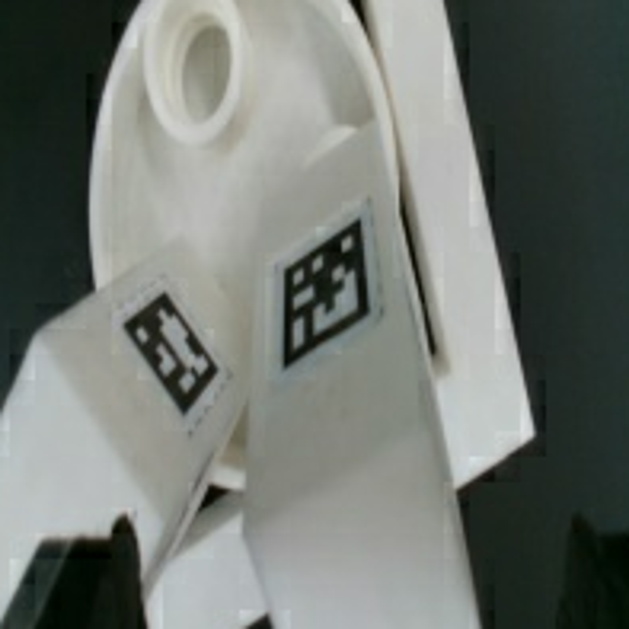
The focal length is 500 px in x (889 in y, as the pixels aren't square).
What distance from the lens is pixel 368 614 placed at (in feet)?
0.318

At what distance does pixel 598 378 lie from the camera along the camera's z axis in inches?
7.29

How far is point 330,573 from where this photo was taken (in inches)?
3.73

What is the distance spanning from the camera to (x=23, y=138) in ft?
0.651

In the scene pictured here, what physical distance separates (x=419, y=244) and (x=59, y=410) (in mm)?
107

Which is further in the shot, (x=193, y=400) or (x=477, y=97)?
(x=477, y=97)

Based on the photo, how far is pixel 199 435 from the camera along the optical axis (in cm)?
12.7

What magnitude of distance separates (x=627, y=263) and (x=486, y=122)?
0.058 meters

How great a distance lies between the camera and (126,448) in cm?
11.0

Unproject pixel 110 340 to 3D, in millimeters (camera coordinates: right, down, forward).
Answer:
(-48, 3, 121)

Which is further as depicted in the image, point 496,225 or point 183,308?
point 496,225

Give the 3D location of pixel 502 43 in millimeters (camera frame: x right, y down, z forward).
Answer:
(69, -56, 184)

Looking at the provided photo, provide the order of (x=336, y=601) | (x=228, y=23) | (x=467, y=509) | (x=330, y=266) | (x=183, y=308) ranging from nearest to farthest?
(x=336, y=601) → (x=330, y=266) → (x=183, y=308) → (x=228, y=23) → (x=467, y=509)

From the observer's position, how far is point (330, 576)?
95mm

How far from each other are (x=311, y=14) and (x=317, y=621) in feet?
0.401

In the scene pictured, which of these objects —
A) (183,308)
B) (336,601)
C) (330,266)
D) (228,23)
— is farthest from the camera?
(228,23)

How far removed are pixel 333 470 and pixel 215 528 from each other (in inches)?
3.47

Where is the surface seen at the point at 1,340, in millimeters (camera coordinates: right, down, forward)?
(-124, 6, 202)

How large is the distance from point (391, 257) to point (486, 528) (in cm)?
10.9

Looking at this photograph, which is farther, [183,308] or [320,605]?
[183,308]

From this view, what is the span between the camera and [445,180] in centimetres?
15.8

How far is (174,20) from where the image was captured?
0.570ft

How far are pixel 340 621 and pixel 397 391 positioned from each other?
2.8cm
